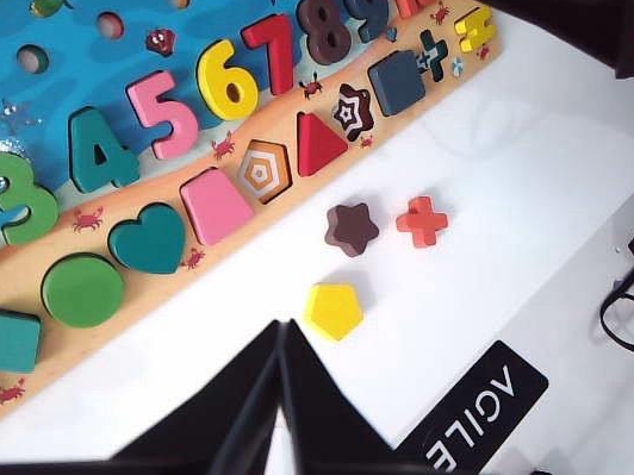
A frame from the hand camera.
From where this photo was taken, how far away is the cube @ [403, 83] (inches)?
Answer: 14 inches.
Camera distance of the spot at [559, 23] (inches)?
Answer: 10 inches.
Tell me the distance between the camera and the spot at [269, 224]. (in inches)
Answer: 12 inches.
